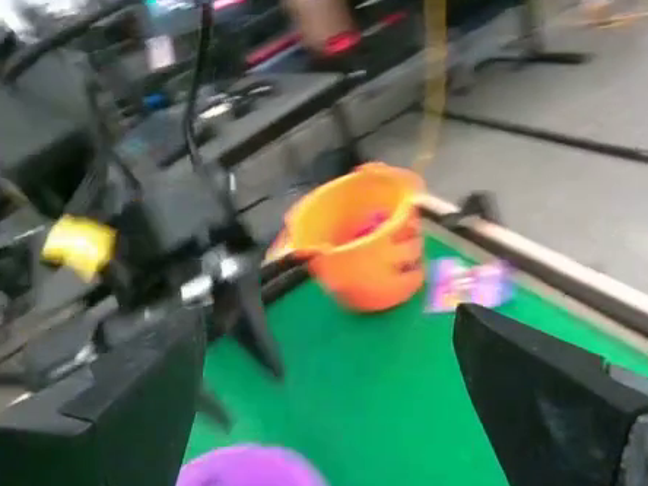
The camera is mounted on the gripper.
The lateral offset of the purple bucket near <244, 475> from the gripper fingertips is 0.050 meters left.
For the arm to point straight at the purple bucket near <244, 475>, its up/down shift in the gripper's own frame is 0.244 meters down.
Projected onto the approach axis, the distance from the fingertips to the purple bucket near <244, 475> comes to 0.186 meters.
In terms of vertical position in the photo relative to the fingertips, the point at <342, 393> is further down.
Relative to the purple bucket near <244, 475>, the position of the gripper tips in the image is higher.
